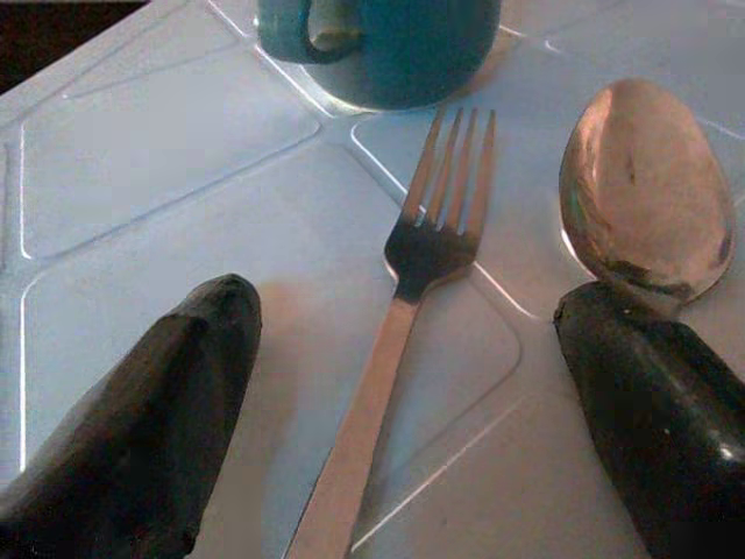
For my lab report, what is the width of the spoon near column 647, row 186? Use centimetres. -> 4.1 cm
Q: distance between the spoon near column 647, row 186 and the fork near column 396, row 302? Use centimetres. -> 6.4 cm
